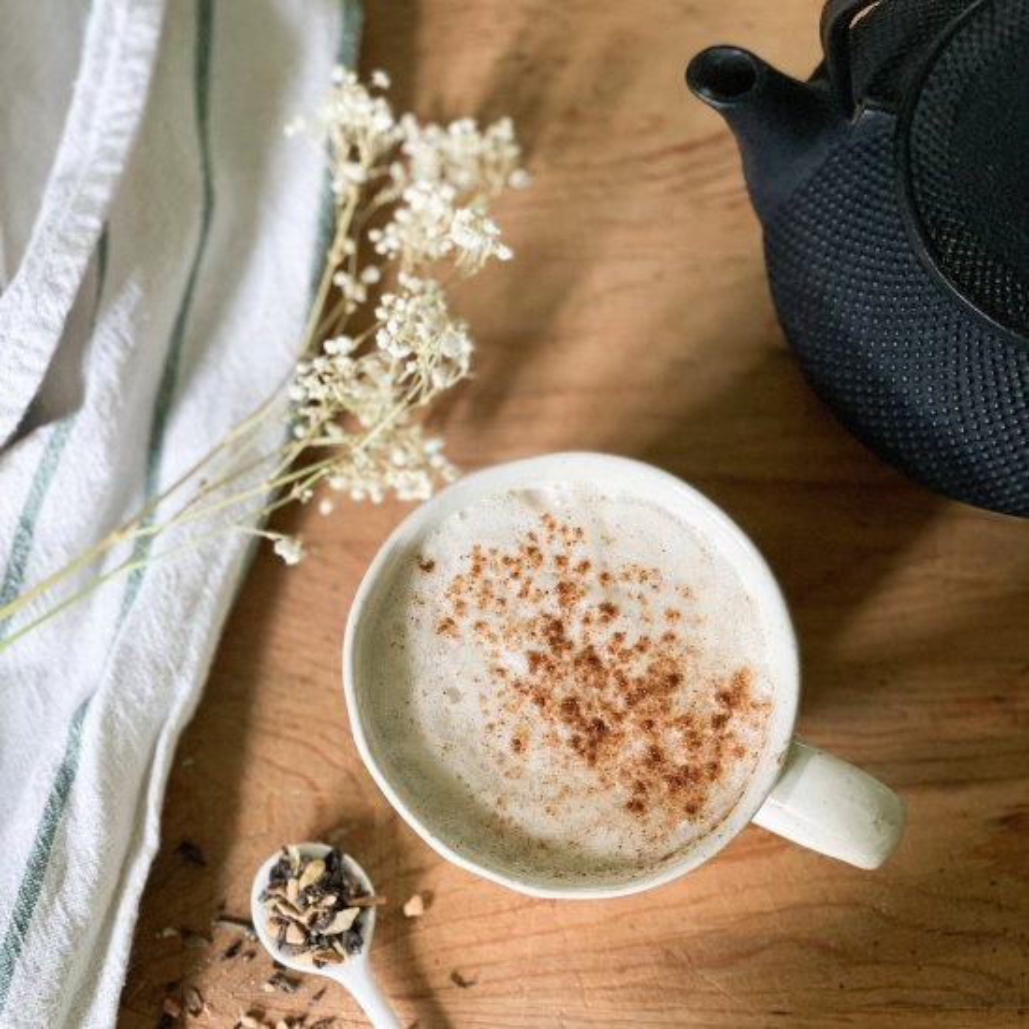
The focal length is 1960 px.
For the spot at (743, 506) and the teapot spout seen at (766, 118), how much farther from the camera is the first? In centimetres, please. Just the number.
7.1

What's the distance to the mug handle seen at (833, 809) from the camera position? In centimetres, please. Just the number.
39.8

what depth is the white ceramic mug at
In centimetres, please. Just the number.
39.7

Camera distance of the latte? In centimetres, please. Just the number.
41.2

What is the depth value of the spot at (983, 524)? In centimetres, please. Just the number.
46.4

